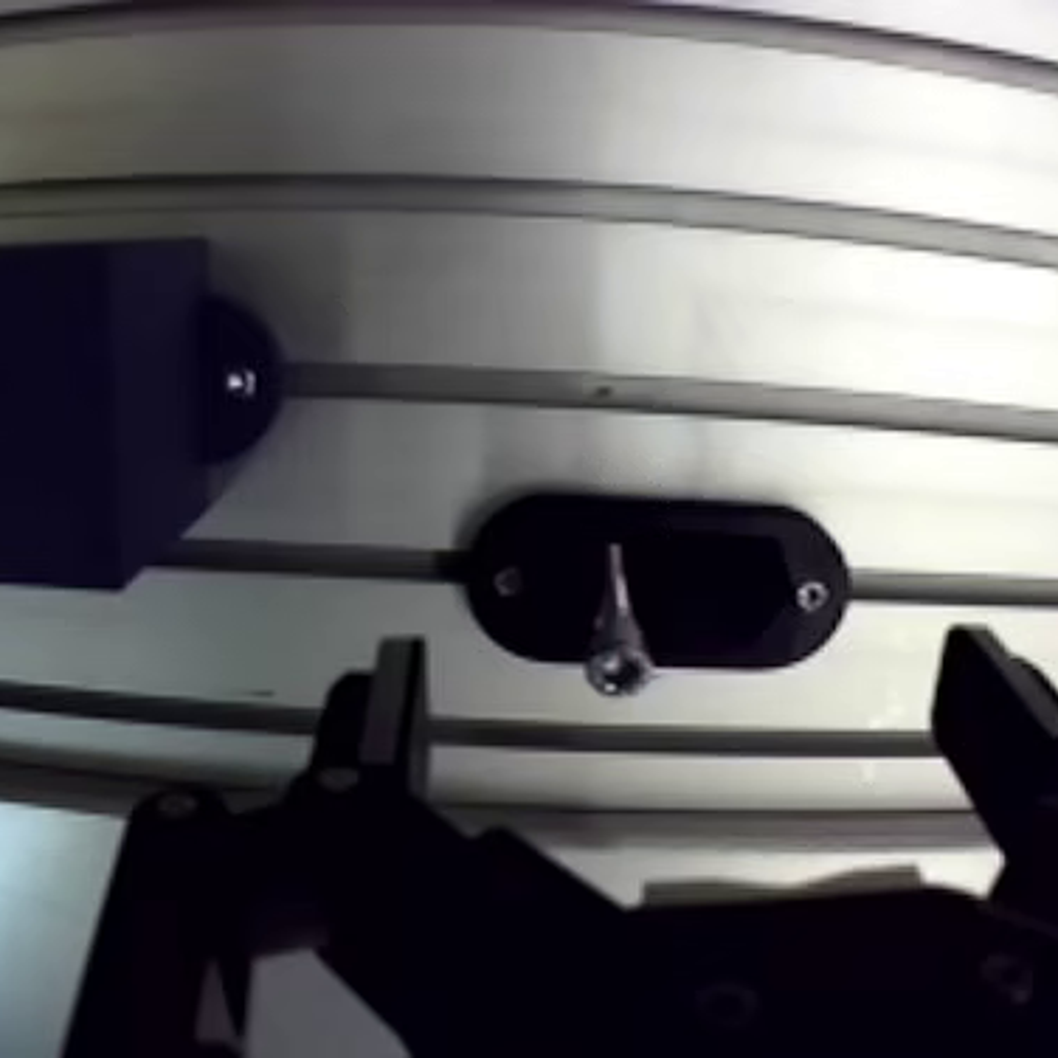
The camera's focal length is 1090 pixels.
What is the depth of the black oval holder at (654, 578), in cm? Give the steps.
True size ≈ 10.6 cm
Edge pixels: (457, 572), (850, 591)
Size in pixels = √((850 - 457)² + (591 - 572)²) = 393 px
Distance from the camera = focal length × true size / size in pixels = 1090 × 10.6 / 393 = 29.4 cm
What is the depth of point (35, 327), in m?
0.208
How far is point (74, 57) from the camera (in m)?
0.256
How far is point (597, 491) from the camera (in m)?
0.288
